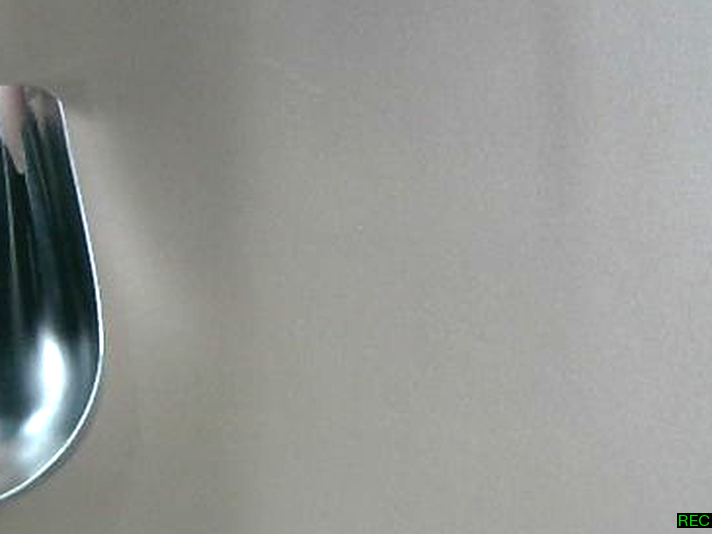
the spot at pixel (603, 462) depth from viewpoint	31.5 cm
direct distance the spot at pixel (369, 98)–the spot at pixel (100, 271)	11.4 cm
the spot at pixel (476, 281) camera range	31.9 cm
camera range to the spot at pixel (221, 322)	32.1 cm
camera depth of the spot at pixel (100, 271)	32.2 cm
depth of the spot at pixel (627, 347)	31.7 cm
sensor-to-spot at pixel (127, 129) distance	32.5 cm
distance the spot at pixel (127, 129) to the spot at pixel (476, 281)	13.5 cm
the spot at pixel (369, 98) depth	32.3 cm
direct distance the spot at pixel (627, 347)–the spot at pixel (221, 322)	14.4 cm
